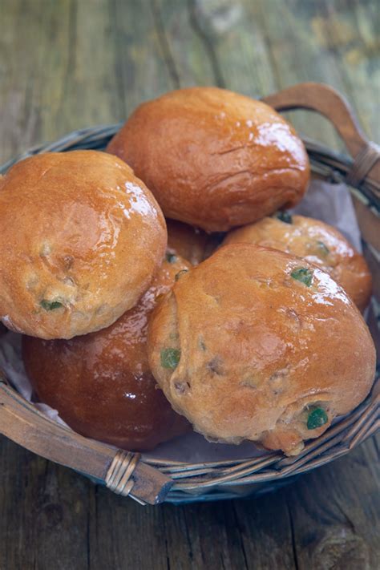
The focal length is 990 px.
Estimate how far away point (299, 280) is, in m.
0.446
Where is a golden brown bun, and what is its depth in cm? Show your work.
Location: (260, 348)
Endpoints: (151, 319), (372, 378)
Span in pixels = √((372 − 151)² + (378 − 319)²) = 229 px
Physical span ≈ 10.0 cm
Distance = focal length × physical span / span in pixels = 990 × 10.0 / 229 = 43.2 cm
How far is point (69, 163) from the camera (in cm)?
47.2
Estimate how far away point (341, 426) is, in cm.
45.1
